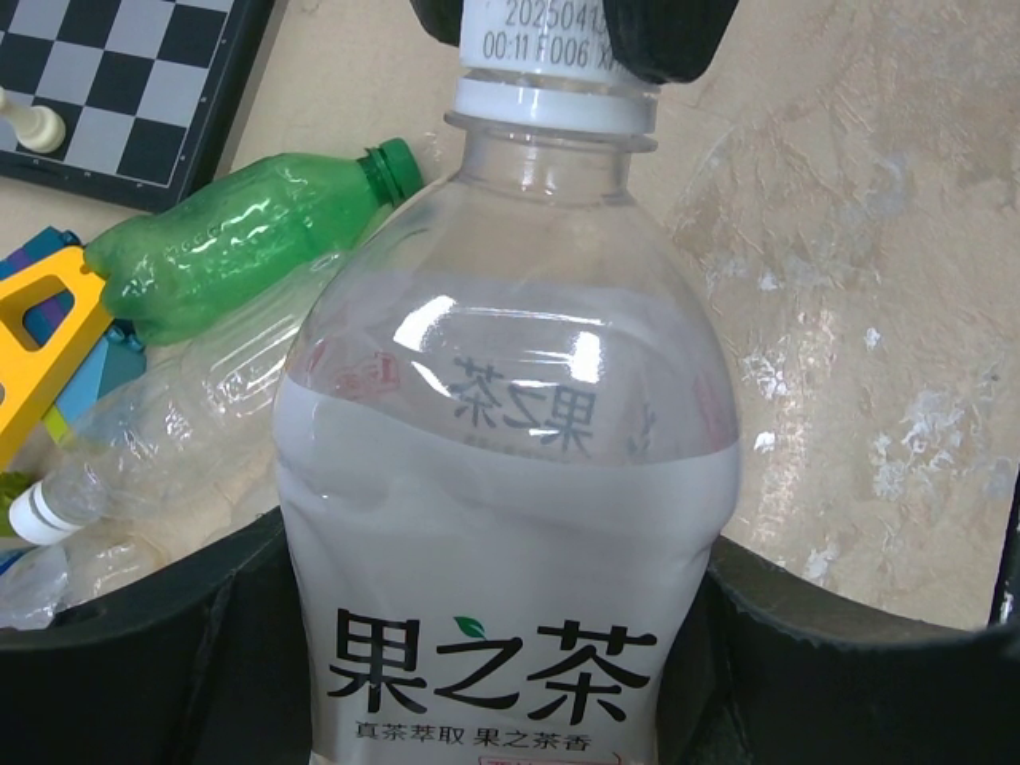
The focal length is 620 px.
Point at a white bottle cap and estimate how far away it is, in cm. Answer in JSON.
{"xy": [544, 67], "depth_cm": 7.9}
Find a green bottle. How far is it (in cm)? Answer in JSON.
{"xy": [182, 266], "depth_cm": 28.7}
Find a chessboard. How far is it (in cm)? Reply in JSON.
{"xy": [144, 78], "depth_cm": 34.9}
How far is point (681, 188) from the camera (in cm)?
31.3
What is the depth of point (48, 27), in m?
0.36
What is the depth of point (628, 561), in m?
0.08
